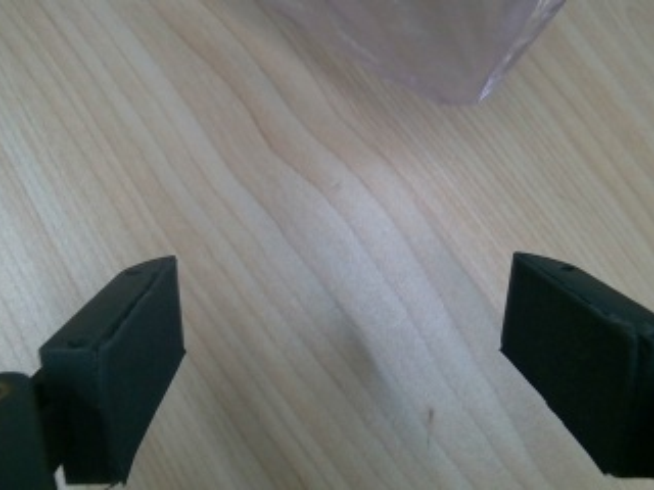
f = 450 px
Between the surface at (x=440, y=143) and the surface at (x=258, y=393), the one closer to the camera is the surface at (x=258, y=393).
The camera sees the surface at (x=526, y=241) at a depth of 16 cm.
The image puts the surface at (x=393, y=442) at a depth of 13 cm.
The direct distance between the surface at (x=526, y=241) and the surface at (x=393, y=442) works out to 8 cm.
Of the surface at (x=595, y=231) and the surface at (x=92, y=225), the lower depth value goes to the surface at (x=92, y=225).
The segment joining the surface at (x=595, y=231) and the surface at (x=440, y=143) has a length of 7 cm.
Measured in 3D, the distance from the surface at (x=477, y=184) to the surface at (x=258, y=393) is 10 cm.
